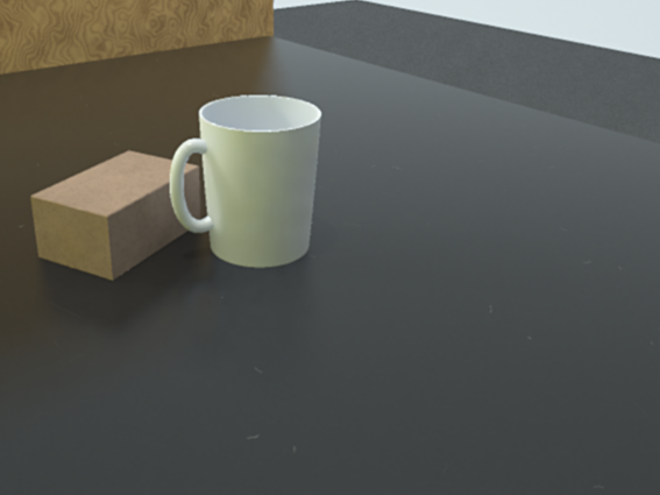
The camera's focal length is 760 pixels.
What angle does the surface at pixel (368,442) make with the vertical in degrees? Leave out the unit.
90
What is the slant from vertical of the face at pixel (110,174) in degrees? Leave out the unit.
90
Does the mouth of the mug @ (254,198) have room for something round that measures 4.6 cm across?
Yes
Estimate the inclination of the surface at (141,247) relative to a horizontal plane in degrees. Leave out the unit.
90
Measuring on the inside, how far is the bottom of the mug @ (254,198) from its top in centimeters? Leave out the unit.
10.5
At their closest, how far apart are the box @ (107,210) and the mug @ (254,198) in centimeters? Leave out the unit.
1.9
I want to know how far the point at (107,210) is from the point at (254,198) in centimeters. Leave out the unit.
10.7
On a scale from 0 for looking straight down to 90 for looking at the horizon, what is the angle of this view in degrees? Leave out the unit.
63
